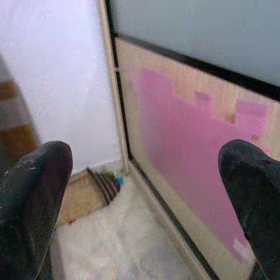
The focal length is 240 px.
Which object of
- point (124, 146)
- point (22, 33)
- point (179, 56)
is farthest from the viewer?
point (124, 146)

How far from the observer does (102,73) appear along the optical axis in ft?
3.16

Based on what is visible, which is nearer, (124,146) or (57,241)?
(57,241)

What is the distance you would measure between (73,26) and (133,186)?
2.336ft

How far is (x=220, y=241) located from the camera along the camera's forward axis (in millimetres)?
588

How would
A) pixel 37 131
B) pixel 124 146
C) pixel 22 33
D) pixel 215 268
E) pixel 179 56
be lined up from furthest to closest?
1. pixel 124 146
2. pixel 37 131
3. pixel 22 33
4. pixel 215 268
5. pixel 179 56

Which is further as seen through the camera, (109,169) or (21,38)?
(109,169)

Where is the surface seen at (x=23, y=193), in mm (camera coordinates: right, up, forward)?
(-31, -14, 61)

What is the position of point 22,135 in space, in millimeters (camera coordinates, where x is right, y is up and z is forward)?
(-454, 17, 901)

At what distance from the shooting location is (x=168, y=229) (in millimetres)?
891

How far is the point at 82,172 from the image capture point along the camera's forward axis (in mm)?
1107

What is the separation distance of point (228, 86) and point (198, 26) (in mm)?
131

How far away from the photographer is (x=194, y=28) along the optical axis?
1.487 feet

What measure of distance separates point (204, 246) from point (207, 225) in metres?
0.10

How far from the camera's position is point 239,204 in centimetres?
8.5

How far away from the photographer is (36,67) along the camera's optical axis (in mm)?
849

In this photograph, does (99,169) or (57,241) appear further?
(99,169)

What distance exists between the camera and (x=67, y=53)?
2.859 ft

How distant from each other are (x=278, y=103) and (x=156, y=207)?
696 mm

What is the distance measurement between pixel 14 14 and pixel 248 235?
92.4cm

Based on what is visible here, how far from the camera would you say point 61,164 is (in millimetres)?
87

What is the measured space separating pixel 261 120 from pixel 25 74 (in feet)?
2.60

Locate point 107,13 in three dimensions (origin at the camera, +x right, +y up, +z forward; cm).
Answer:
(-11.5, 44.7, 83.3)
